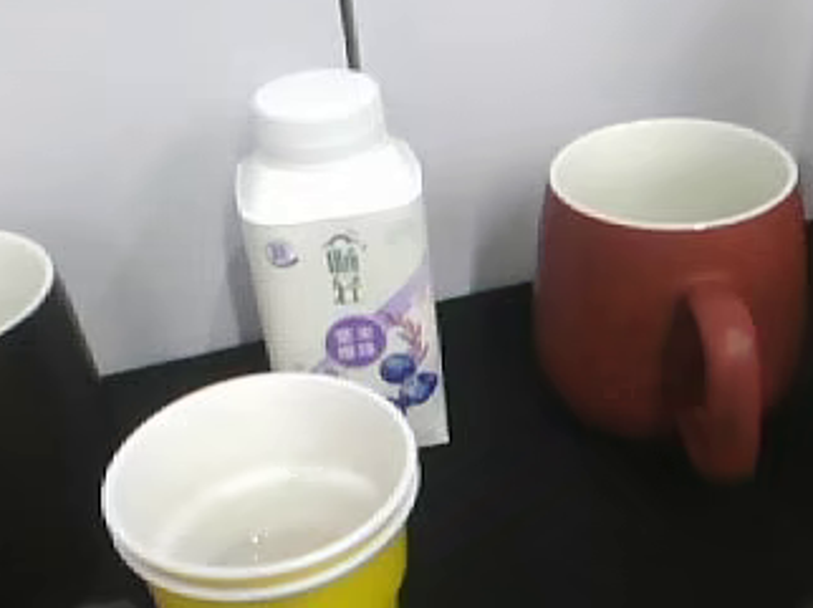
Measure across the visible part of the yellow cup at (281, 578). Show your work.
Real size ≈ 5.6 cm
Opposite edges: (145, 578), (400, 578)
Size in pixels = 400 - 145 = 255 px
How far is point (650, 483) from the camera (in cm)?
37.9
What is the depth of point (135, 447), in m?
0.29
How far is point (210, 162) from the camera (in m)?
0.43
